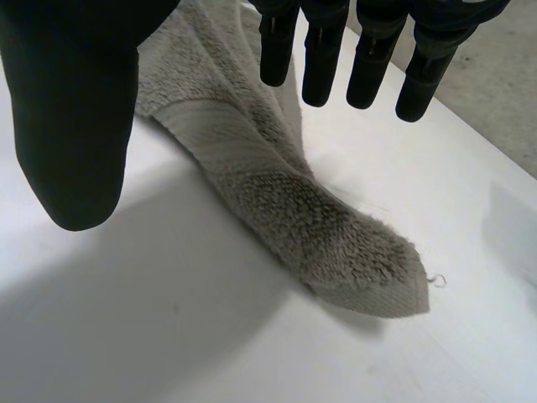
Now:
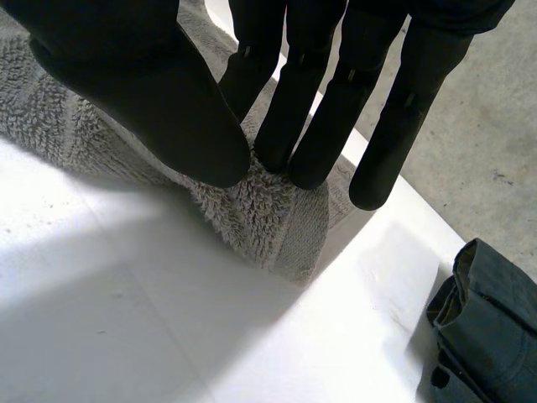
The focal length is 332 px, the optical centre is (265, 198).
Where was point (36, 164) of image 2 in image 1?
hidden
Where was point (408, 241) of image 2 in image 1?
[508, 202]
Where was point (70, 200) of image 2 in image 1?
hidden
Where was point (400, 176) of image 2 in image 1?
[477, 132]
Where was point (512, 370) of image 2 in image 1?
out of view
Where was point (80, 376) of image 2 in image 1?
[383, 350]
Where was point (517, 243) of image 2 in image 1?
out of view
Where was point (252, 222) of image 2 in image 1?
moved
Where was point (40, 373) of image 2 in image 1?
[366, 350]
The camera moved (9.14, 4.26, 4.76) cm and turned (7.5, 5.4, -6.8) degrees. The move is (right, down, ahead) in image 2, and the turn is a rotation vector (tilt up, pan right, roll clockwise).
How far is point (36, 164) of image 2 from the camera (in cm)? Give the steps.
Same point in image 1: hidden, so can't triangulate
Estimated depth ≈ 14.4 cm
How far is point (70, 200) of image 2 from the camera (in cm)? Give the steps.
Same point in image 1: hidden, so can't triangulate
Estimated depth ≈ 14.3 cm
